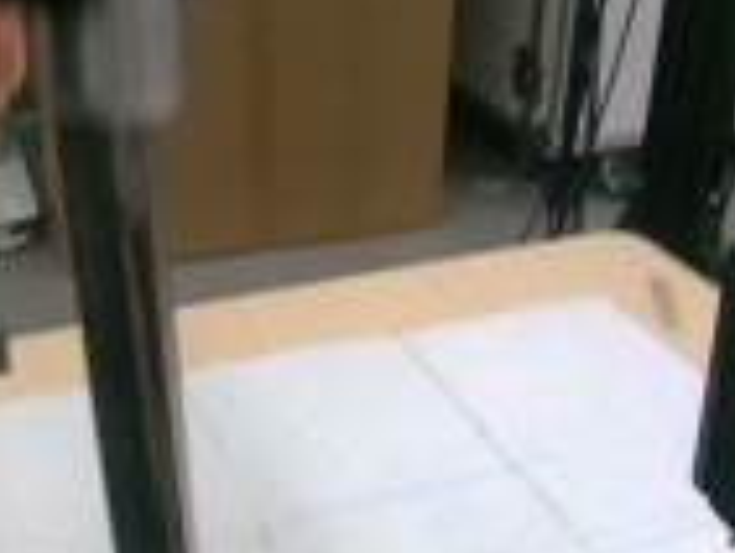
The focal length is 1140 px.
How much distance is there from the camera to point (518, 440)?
22.60 inches

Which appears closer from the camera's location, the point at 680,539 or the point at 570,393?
the point at 680,539

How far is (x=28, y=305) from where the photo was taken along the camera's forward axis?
1892 mm

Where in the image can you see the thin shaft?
(138, 430)

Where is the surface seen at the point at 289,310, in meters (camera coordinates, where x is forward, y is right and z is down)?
(0.702, -0.050, 0.021)

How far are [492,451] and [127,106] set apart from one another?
461 mm

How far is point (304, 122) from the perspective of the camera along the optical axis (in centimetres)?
204.0

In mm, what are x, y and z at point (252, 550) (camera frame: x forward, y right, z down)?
(494, -51, 119)

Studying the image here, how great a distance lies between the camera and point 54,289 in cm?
194.3

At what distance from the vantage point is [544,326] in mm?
674

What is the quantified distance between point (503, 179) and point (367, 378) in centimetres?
183.8

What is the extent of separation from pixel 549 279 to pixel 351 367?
0.178 metres

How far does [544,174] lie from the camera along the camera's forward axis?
232.3 centimetres

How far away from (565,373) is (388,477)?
0.442 feet

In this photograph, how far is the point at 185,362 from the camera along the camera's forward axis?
647 millimetres

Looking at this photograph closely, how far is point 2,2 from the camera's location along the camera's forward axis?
0.377 feet

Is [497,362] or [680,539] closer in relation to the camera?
[680,539]
